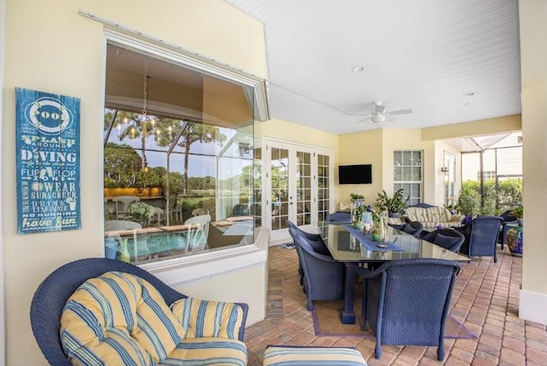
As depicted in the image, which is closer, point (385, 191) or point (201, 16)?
point (201, 16)

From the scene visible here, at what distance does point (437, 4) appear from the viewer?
226 cm

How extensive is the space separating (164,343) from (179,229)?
173cm

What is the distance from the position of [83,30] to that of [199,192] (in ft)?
10.9

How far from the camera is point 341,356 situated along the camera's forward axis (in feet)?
4.84

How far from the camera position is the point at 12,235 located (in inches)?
55.3

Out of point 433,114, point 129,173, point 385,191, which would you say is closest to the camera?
point 129,173

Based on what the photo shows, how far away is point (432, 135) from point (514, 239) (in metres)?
3.03

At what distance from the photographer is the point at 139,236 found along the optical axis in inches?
96.9

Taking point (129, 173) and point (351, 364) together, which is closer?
point (351, 364)

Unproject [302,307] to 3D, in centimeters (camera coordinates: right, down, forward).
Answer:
(32, 139, 285)

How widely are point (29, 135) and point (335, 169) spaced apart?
23.0 ft

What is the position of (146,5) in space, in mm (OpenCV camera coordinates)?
(-936, -1304, 1858)

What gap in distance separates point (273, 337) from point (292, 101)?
393cm

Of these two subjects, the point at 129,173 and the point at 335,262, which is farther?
the point at 129,173

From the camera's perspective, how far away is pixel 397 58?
10.6 ft

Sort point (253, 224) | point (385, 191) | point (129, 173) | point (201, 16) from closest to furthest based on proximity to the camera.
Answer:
1. point (201, 16)
2. point (253, 224)
3. point (129, 173)
4. point (385, 191)

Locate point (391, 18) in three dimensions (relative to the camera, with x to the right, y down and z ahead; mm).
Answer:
(1130, -1580, 2442)

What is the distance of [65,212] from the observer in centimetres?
155

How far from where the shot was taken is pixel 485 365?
1.95 m

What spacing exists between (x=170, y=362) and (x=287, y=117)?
5260 mm

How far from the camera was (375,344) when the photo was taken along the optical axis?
7.24 feet

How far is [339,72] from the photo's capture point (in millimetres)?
3628
